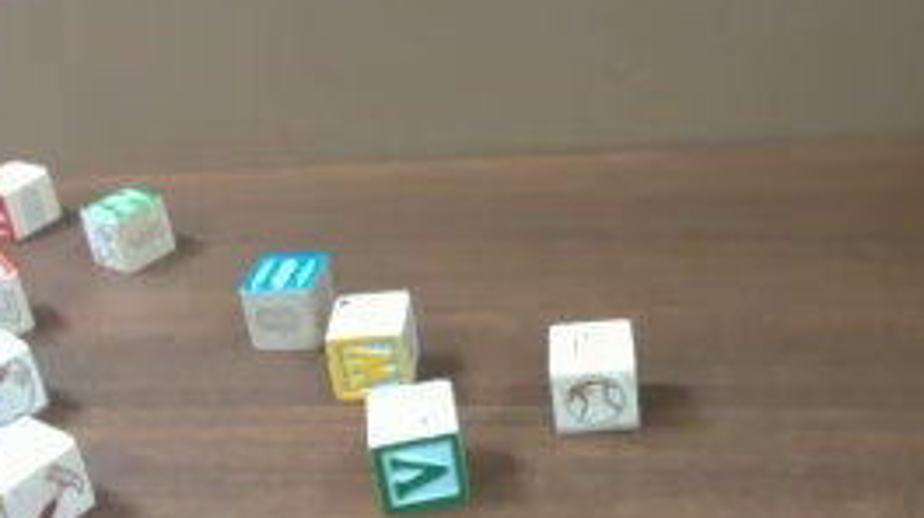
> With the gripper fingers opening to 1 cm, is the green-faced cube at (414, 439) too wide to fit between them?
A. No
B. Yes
B. Yes
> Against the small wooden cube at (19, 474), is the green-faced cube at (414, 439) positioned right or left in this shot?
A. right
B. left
A. right
